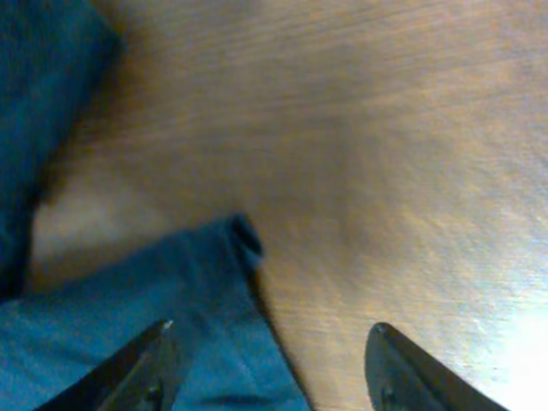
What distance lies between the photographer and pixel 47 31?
154 mm

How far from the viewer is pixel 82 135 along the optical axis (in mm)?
176

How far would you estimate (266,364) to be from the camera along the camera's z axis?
0.489 ft

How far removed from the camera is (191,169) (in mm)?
155

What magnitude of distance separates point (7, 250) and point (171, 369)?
0.156m

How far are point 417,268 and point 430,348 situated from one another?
0.028 meters

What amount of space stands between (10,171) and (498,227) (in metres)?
0.208

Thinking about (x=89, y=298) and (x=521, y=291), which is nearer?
(x=521, y=291)

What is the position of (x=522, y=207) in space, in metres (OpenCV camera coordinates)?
(0.075, 0.001, 0.111)

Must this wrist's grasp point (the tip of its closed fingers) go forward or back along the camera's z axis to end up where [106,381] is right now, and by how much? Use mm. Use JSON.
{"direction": "back", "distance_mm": 34}

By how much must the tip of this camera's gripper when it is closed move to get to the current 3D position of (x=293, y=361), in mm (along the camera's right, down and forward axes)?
(9, 26, 50)

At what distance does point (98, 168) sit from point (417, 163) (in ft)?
0.460

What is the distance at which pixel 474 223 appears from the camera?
0.383 ft

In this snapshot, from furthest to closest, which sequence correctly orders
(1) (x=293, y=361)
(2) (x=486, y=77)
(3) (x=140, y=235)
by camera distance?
(3) (x=140, y=235), (1) (x=293, y=361), (2) (x=486, y=77)

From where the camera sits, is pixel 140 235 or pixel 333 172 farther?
pixel 140 235

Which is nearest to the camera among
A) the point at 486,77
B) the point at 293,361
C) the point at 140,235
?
the point at 486,77

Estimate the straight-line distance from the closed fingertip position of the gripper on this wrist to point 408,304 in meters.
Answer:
0.056

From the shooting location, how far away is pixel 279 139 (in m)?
0.139

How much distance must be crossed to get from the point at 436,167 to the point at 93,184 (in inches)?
5.93

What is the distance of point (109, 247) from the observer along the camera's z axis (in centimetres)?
17.6

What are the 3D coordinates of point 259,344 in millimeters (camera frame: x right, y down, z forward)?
(-6, 56, 149)

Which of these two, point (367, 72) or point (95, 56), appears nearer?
point (367, 72)

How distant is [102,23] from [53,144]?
0.205 ft

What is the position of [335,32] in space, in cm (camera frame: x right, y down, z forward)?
(2.1, -6.0, 12.8)

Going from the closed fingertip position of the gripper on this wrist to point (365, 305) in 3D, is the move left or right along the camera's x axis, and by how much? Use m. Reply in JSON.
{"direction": "right", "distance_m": 0.034}

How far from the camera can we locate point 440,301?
12.3cm

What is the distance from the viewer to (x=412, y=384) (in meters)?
0.068
